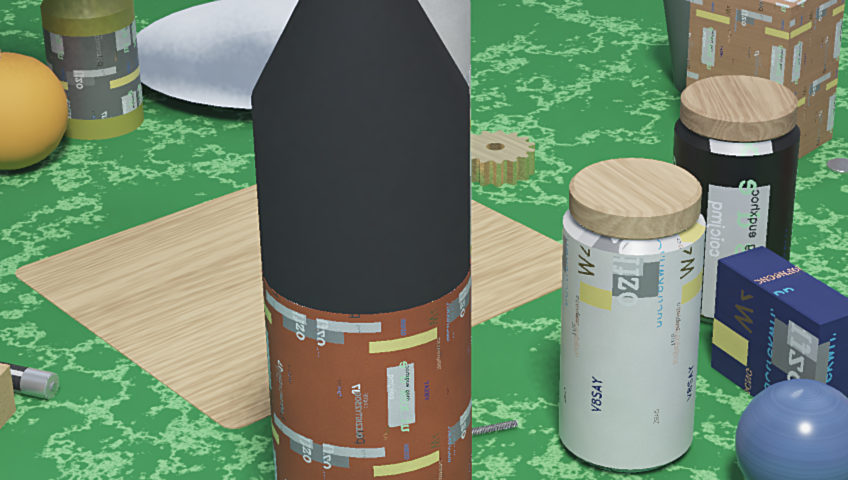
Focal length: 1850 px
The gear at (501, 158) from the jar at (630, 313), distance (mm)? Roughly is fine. 352
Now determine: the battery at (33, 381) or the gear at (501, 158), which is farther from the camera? gear
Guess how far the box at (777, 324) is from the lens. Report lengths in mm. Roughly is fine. 935
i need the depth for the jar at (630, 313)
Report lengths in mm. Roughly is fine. 863
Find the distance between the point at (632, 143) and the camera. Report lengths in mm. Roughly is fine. 1259
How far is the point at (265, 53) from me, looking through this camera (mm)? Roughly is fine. 1408
